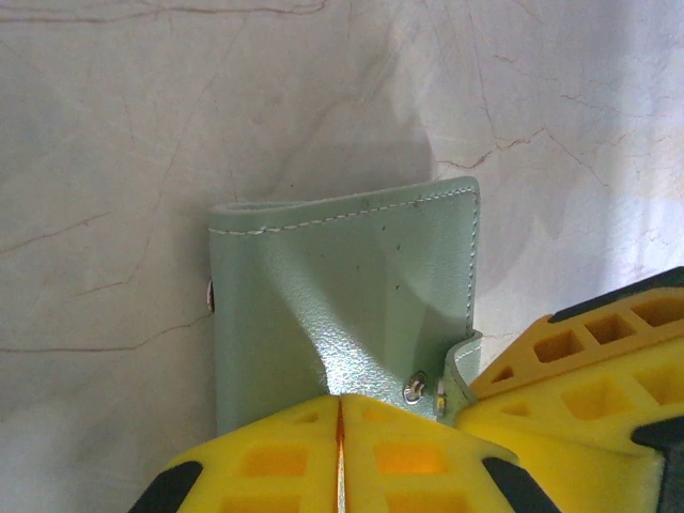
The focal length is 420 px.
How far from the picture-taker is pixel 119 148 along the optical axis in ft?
0.212

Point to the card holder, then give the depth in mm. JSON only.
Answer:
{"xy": [342, 283], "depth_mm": 84}

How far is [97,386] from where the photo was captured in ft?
0.230

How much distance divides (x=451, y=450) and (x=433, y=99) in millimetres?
86

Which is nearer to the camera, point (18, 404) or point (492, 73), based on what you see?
point (18, 404)

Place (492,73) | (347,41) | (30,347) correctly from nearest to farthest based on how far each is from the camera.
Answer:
1. (30,347)
2. (347,41)
3. (492,73)

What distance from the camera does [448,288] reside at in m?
0.110

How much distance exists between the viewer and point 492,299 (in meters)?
0.161

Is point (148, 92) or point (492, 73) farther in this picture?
point (492, 73)

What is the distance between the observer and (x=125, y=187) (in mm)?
66

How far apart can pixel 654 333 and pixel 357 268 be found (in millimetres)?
65

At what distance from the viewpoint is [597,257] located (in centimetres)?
23.9

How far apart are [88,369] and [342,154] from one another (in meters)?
0.065

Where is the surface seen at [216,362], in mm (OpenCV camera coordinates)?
(-22, 20, 78)

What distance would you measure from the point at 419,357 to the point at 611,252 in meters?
0.210

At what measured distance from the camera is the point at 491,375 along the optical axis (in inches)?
3.97

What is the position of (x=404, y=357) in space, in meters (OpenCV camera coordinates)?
(0.017, 0.024, 0.103)

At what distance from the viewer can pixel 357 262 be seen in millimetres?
85
